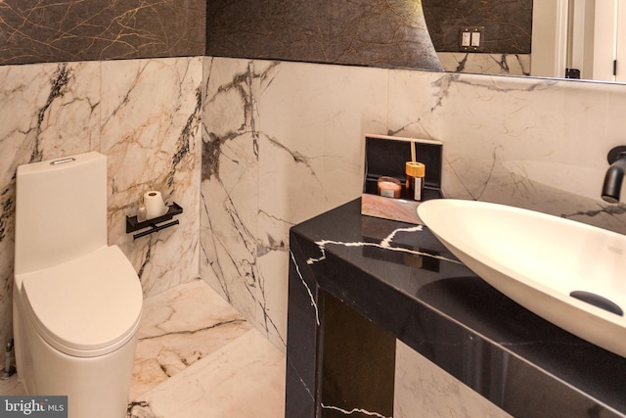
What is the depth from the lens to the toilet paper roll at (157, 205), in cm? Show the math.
Edges: (151, 190), (151, 219)
Physical size across the line of sight ≈ 14.7 cm
Size in pixels = 219 − 190 = 29 px
Focal length ≈ 410 px
Distance from the camera = focal length × physical size / size in pixels = 410 × 14.7 / 29 = 207.8 cm
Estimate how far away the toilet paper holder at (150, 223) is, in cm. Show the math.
Edges: (125, 229), (182, 212)
Physical size across the line of sight ≈ 30.4 cm
Size in pixels = √((182 − 125)² + (229 − 212)²) = 59 px
Distance from the camera = focal length × physical size / size in pixels = 410 × 30.4 / 59 = 211.3 cm
